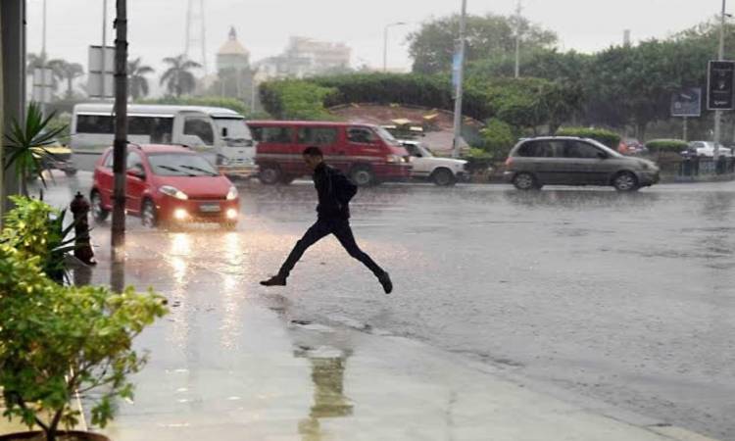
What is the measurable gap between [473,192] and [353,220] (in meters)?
12.7

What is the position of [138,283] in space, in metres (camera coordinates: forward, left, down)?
(15.58, 2.76, 0.76)

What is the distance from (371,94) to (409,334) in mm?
50479

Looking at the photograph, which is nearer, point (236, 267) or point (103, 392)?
point (103, 392)

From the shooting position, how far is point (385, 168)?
41406 millimetres

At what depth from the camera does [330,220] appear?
15.1 meters

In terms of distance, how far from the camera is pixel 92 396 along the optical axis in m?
8.73

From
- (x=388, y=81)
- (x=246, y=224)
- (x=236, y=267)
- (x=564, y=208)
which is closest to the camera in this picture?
(x=236, y=267)

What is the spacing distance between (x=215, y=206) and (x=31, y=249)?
52.7ft

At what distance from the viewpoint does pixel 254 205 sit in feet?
104

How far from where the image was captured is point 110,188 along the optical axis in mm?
25578

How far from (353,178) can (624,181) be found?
8.65 meters

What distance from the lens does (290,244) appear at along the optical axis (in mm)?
21641

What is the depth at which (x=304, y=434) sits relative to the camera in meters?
7.72

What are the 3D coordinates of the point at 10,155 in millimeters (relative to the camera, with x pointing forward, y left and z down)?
(13594, 3754, -685)

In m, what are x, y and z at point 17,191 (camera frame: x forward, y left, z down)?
(15.06, 4.08, -0.34)

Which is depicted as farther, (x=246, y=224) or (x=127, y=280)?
(x=246, y=224)

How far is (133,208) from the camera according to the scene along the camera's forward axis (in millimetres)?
25094

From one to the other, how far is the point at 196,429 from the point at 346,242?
746 cm

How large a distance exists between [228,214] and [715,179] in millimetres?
31900

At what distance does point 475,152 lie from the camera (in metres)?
54.7

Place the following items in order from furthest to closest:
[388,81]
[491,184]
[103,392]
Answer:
[388,81], [491,184], [103,392]

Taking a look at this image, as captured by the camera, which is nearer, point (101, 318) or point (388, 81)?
point (101, 318)
